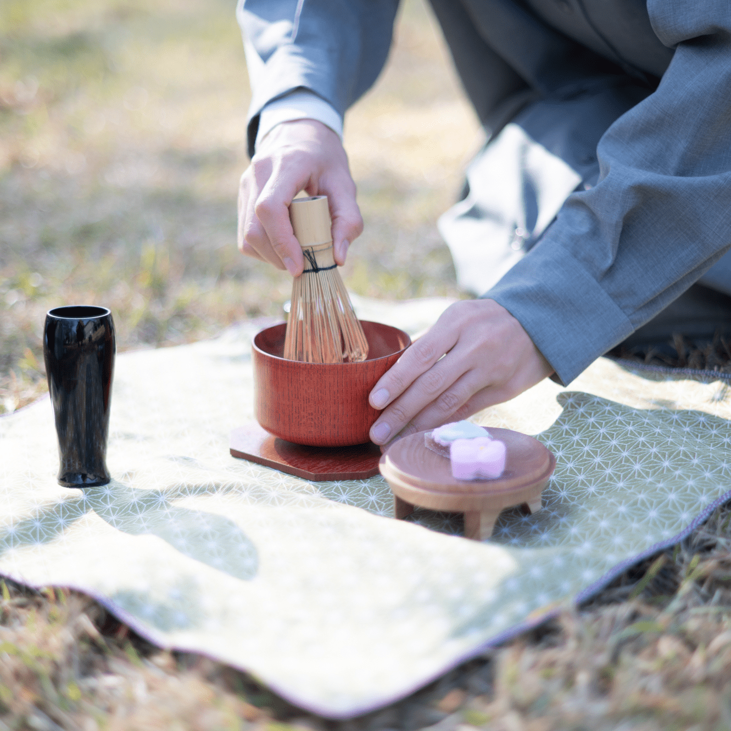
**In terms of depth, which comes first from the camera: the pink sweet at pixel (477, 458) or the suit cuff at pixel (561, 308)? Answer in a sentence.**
Looking at the pink sweet at pixel (477, 458) and the suit cuff at pixel (561, 308), what sits nearer the lens is the pink sweet.

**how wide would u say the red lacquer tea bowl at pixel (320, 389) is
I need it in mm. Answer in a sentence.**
The red lacquer tea bowl at pixel (320, 389) has a width of 112 mm.

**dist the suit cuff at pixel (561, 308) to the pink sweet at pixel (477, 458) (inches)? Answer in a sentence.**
As the crow flies, the suit cuff at pixel (561, 308) to the pink sweet at pixel (477, 458) is 6.4 in.

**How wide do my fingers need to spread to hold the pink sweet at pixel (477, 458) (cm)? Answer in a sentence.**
From the image, the width of the pink sweet at pixel (477, 458) is estimated at 3.2 cm.

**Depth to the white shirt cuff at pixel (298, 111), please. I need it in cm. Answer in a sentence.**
From the viewpoint of this photo, the white shirt cuff at pixel (298, 111) is 91.4 cm away.

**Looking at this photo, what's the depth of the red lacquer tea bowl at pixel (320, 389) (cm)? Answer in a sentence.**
The estimated depth of the red lacquer tea bowl at pixel (320, 389) from the camera is 76.3 cm.

